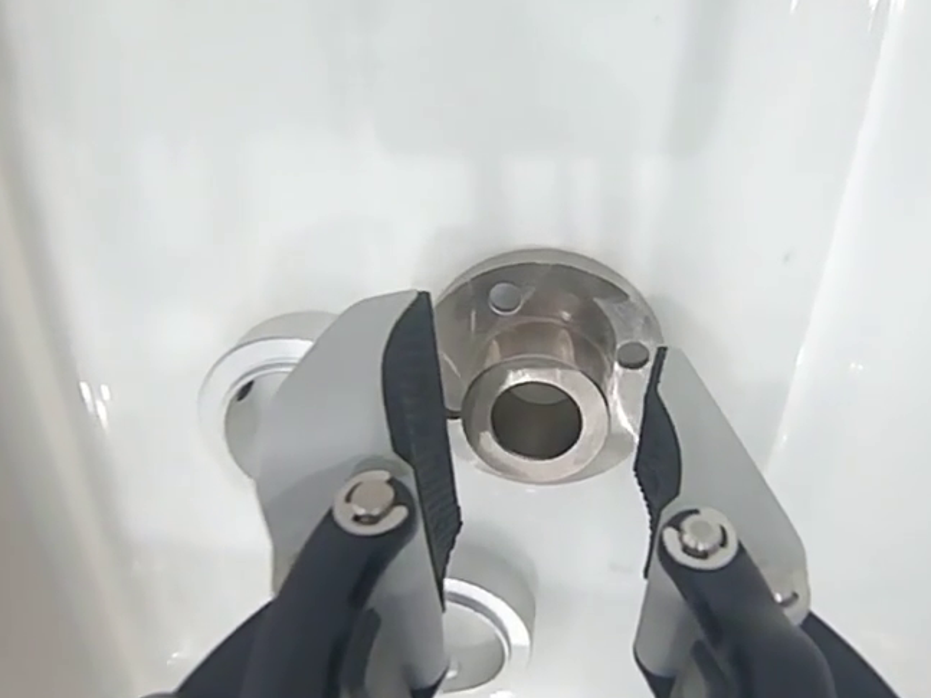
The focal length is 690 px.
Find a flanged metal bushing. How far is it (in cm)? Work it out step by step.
Position in the image: (530, 412)
Opposite edges: (536, 249), (569, 480)
Size in the image = √((569 − 536)² + (480 − 249)²) = 233 px
Real size ≈ 4.6 cm
Distance from the camera = focal length × real size / size in the image = 690 × 4.6 / 233 = 13.6 cm
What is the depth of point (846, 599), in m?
0.19
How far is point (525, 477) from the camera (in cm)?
13.6
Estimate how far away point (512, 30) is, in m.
0.13
